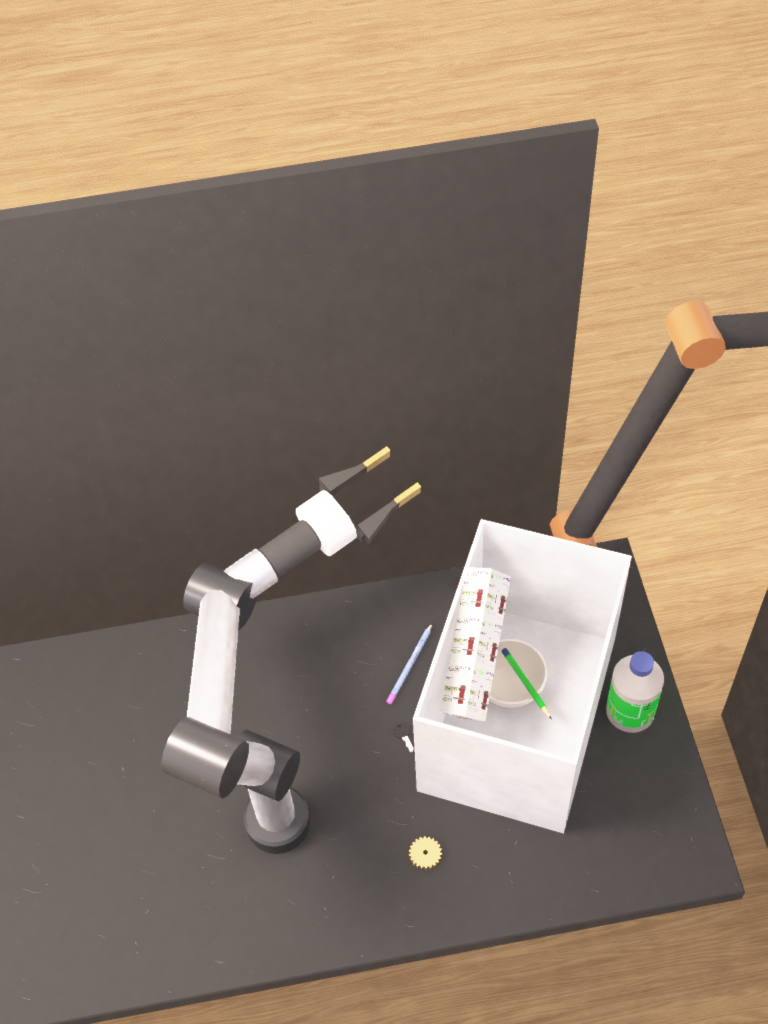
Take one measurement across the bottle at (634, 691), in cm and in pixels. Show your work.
True size ≈ 6.5 cm
Opposite edges: (610, 685), (659, 697)
Size in the image = √((659 - 610)² + (697 - 685)²) = 50 px
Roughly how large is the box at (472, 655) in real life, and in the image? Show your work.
True size ≈ 18.8 cm
Opposite edges: (462, 717), (488, 569)
Size in the image = √((488 - 462)² + (717 - 569)²) = 150 px
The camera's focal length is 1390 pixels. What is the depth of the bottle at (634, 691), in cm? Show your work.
Depth = focal length × true size / size in the image = 1390 × 6.5 / 50 = 180.7 cm
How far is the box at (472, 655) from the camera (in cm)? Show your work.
Depth = focal length × true size / size in the image = 1390 × 18.8 / 150 = 174.2 cm
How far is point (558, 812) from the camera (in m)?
1.758
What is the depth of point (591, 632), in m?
1.961
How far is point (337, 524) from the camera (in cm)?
174.7
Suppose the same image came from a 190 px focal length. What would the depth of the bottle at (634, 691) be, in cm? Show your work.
Depth = focal length × true size / size in the image = 190 × 6.5 / 50 = 24.7 cm
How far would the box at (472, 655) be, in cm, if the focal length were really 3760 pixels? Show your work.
Depth = focal length × true size / size in the image = 3760 × 18.8 / 150 = 471.3 cm
